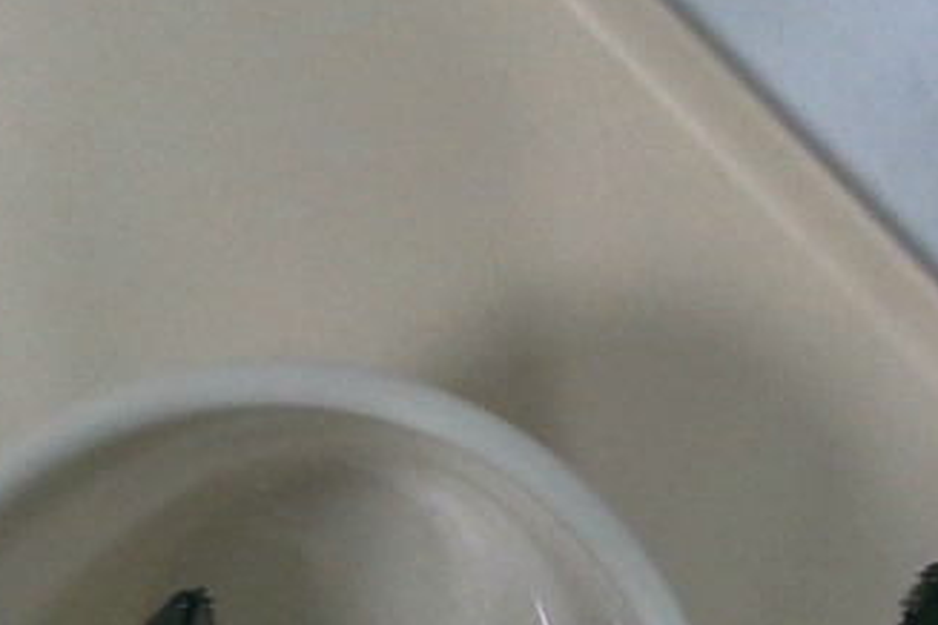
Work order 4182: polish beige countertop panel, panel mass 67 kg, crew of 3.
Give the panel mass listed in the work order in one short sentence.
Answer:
The listed panel mass is 67 kg.
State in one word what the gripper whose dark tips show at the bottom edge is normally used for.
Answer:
Grasping
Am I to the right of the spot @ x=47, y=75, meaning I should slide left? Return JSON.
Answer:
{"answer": true}
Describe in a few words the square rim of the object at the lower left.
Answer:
The rim is round, not square.
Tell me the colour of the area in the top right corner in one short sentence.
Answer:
The area in the top right corner is a pale bluish grey.
